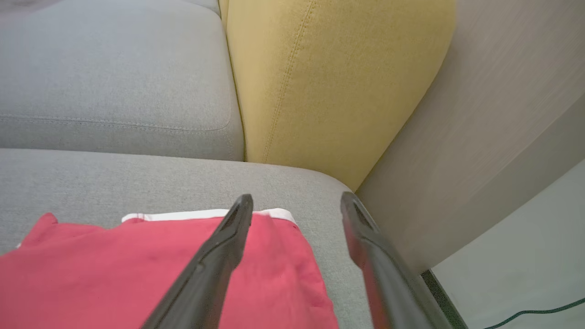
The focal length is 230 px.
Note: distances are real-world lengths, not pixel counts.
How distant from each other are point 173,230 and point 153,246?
0.02 metres

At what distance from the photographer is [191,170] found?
0.30 m

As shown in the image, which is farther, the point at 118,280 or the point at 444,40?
the point at 444,40

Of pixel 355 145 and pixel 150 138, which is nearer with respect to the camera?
pixel 150 138

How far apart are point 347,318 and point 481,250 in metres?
0.50

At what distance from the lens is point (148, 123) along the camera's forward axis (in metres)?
0.39

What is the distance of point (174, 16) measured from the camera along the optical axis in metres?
0.80

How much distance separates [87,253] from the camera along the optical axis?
0.14m

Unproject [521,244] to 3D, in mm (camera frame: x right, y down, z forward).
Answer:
(467, 126, 441)

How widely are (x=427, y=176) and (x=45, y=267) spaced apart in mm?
541

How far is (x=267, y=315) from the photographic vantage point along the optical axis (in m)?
0.15

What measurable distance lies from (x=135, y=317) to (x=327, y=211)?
231 mm

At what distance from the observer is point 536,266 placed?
1.380ft

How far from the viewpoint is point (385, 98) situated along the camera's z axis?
0.40 meters

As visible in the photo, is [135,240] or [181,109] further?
[181,109]

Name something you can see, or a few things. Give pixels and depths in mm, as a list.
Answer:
- garment (137, 269): 149 mm
- yellow backrest (329, 82): 353 mm

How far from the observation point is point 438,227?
44.5 centimetres

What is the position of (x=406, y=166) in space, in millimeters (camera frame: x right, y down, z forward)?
(250, -37, 494)
